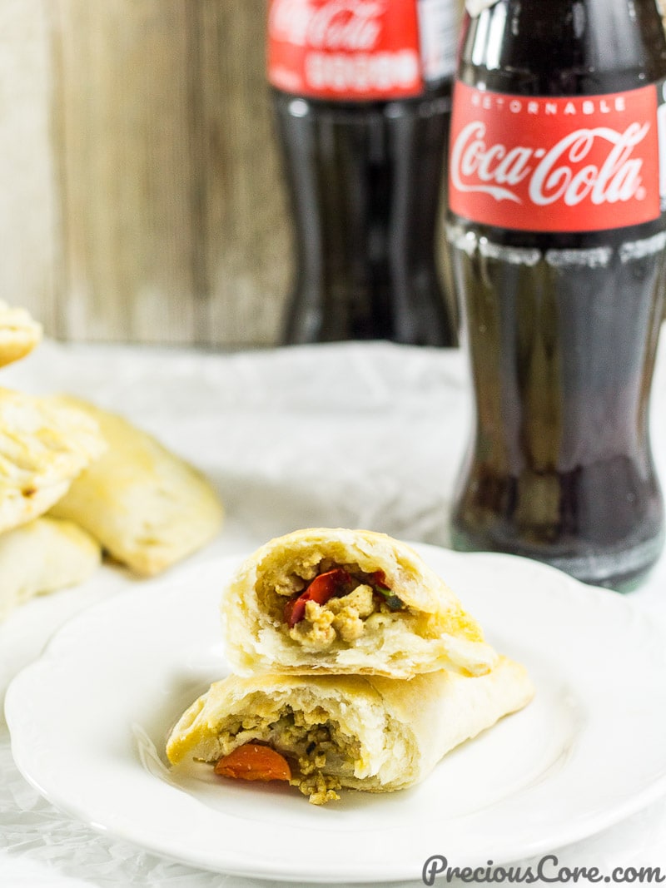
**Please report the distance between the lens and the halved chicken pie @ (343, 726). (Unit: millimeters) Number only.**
499

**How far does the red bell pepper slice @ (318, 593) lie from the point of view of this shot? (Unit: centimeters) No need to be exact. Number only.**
50

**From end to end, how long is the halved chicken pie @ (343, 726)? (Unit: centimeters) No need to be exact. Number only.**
9

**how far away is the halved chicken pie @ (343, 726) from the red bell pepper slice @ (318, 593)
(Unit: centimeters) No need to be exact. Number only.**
3

